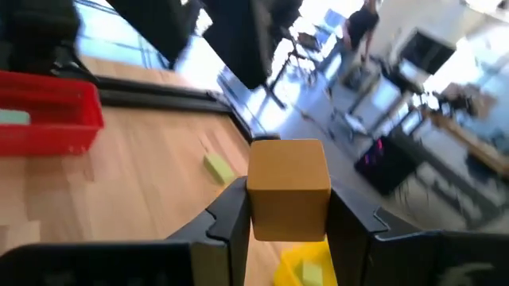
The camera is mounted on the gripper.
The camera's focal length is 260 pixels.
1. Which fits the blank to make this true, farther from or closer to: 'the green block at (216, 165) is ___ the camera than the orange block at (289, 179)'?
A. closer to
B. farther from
B. farther from
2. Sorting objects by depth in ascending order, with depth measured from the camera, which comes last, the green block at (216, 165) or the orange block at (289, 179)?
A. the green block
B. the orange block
A. the green block
